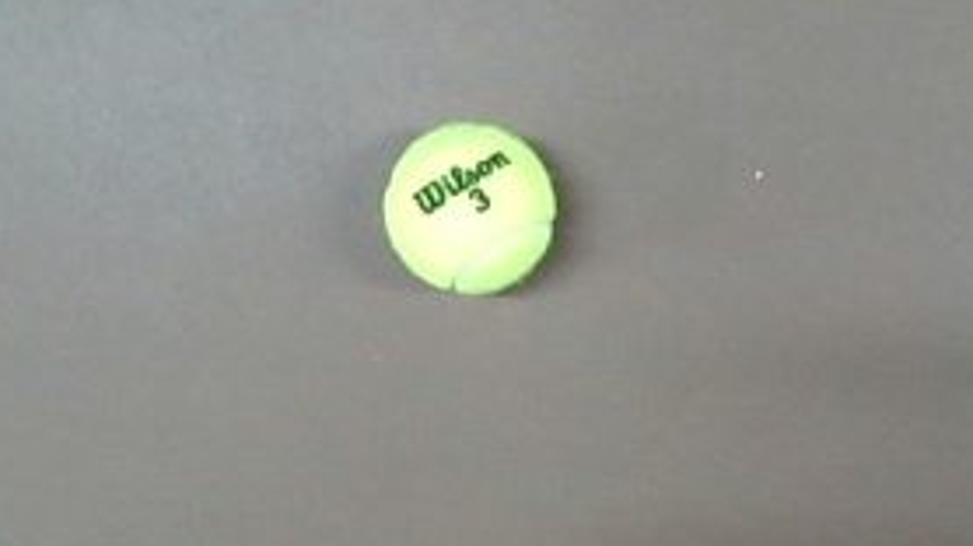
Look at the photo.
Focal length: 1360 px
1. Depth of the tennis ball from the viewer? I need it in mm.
roughly 523 mm
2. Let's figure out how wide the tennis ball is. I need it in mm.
roughly 69 mm
